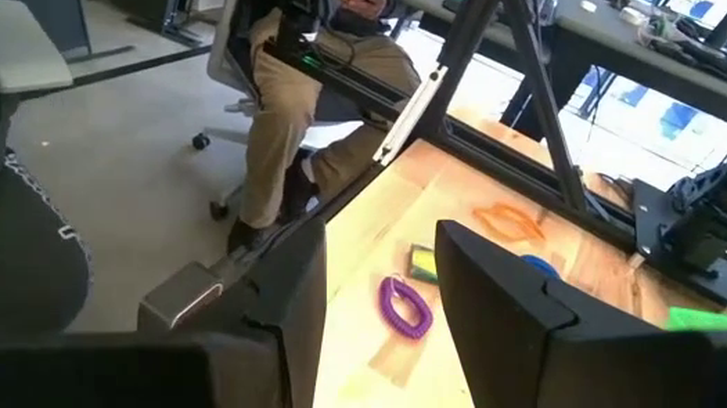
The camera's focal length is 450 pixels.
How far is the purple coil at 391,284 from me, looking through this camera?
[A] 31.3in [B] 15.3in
[B]
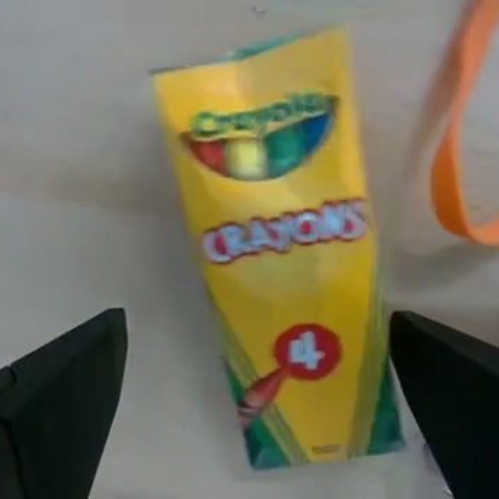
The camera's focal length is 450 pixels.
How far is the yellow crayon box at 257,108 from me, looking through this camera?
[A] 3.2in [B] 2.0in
[A]
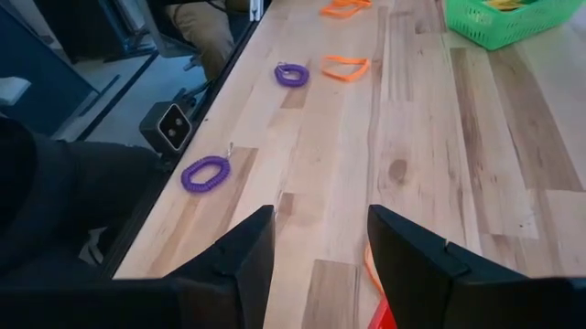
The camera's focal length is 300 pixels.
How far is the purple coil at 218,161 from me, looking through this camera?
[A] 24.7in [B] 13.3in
[B]
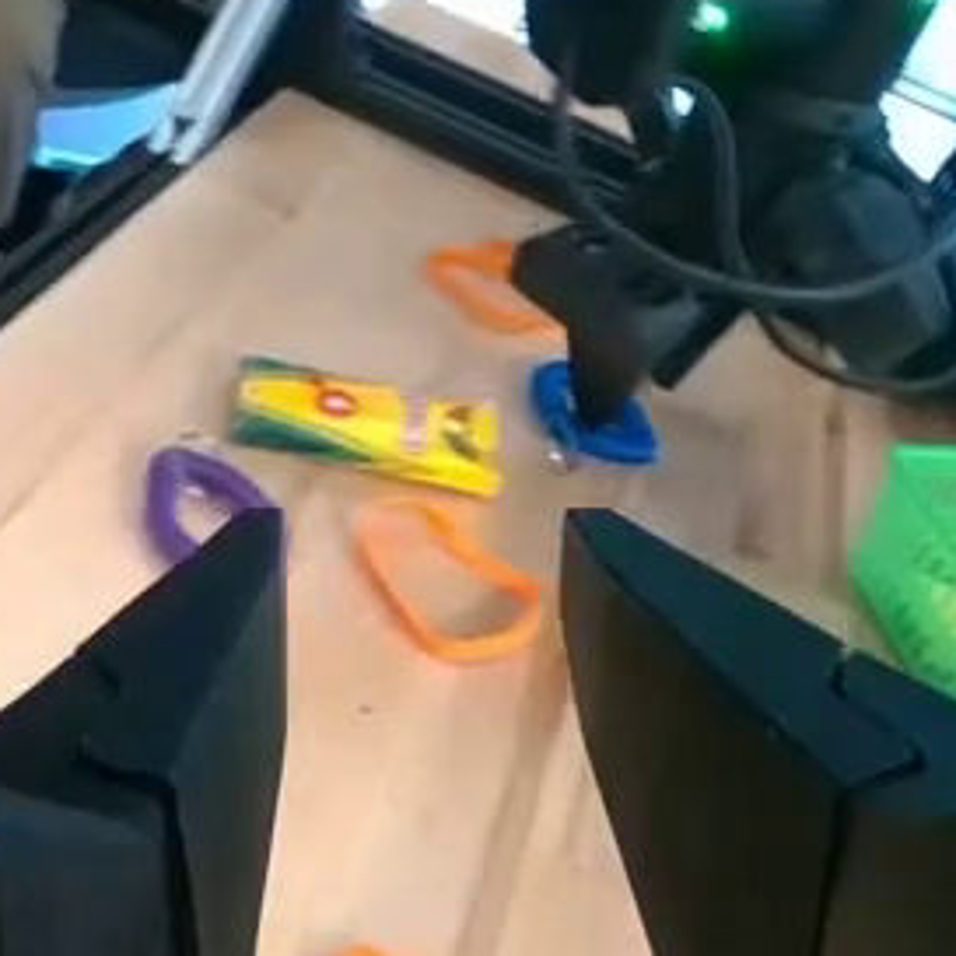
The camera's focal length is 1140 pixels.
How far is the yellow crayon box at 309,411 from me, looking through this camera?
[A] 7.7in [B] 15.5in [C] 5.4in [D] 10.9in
[B]
